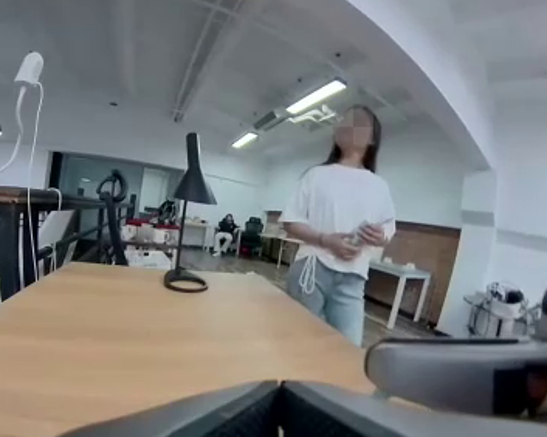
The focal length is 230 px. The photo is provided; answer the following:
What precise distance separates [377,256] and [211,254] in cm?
355.8

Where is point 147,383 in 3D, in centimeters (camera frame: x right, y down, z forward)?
(-17.2, 21.5, 24.0)

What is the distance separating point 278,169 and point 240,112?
1.66 meters

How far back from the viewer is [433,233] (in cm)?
287.2

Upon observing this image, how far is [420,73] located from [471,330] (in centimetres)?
180.9

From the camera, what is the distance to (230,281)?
2.783 ft

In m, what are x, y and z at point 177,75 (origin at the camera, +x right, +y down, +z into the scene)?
(-1.646, -2.573, 3.772)

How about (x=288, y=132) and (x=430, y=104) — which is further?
(x=288, y=132)

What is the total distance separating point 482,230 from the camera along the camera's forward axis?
7.248ft

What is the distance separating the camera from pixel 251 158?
231.35 inches

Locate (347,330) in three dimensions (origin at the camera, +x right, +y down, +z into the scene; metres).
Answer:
(0.315, 0.460, 0.871)

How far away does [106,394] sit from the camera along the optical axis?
19.9cm

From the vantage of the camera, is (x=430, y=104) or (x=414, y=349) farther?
(x=430, y=104)

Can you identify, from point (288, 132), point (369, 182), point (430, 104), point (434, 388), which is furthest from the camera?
point (288, 132)

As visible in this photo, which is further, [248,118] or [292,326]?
[248,118]

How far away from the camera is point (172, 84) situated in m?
4.08

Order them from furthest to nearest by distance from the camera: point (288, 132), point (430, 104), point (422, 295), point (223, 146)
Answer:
point (223, 146), point (288, 132), point (422, 295), point (430, 104)

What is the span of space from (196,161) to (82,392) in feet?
2.26

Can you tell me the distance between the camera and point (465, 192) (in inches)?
92.19

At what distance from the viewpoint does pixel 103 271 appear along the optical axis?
67.7 cm

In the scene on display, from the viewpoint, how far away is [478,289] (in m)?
2.10

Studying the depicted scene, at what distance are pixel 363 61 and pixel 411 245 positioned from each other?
2553mm

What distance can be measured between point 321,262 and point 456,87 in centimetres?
191.1
